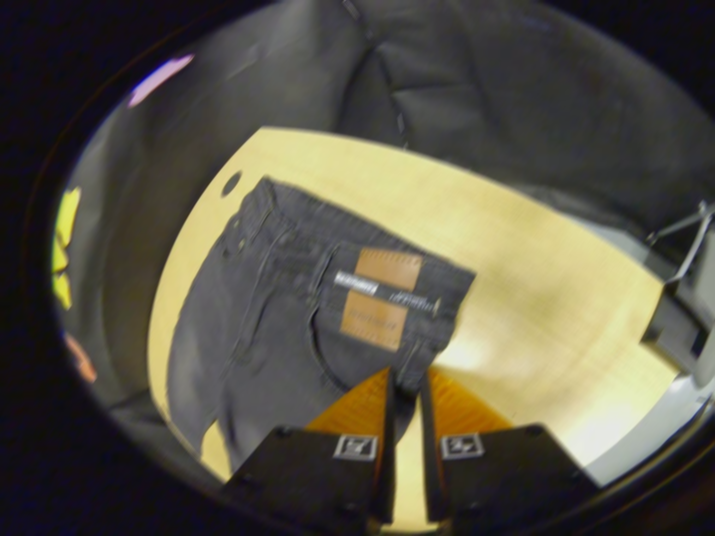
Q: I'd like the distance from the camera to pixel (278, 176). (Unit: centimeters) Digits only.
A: 29.8
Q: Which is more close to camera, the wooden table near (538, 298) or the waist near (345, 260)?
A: wooden table
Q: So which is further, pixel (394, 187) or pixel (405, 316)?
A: pixel (394, 187)
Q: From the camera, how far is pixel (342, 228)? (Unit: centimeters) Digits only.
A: 19.0
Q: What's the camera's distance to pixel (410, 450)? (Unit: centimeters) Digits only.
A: 11.2
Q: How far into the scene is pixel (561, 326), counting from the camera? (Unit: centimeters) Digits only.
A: 9.6
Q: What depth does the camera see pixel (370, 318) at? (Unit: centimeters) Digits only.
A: 15.2
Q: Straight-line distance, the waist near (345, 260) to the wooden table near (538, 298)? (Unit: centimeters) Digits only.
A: 13.3
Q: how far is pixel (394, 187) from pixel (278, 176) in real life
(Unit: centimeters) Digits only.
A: 19.6
